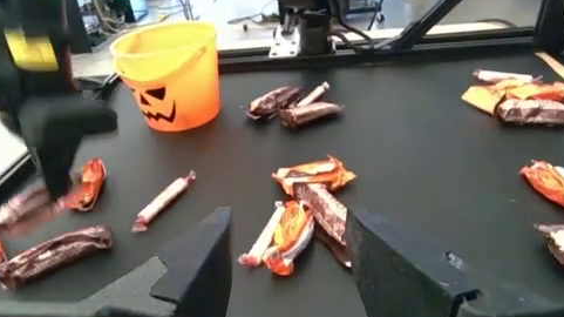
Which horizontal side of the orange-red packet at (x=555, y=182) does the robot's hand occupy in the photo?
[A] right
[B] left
B
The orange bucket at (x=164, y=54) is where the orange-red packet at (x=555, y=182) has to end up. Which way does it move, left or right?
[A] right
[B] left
B
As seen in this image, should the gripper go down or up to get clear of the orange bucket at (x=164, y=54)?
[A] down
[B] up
A
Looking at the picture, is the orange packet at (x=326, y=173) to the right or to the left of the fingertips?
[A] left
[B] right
B
